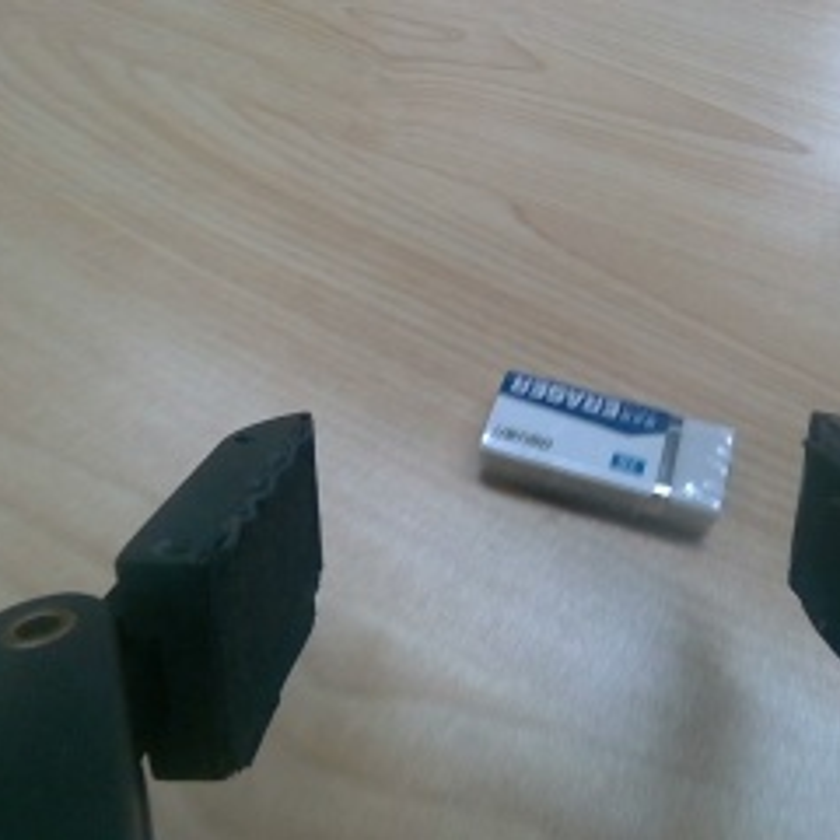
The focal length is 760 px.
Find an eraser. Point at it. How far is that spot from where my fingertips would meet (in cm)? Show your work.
Where the fingertips would meet: pixel (552, 463), depth ≈ 11.2 cm
Eraser: pixel (607, 449), depth ≈ 13.4 cm
Ahead = object depth - fingertip depth = 13.4 - 11.2 = 2.2 cm
Right of the fingertips ≈ 1.1 cm
Down from the fingertips ≈ -0.1 cm
Distance = sqrt(ahead^2 + right^2 + down^2) = sqrt(2.2^2 + 1.1^2 + (-0.1)^2) = 2.5 cm
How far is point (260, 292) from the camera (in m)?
0.17
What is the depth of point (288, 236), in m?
0.17
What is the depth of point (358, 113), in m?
0.19
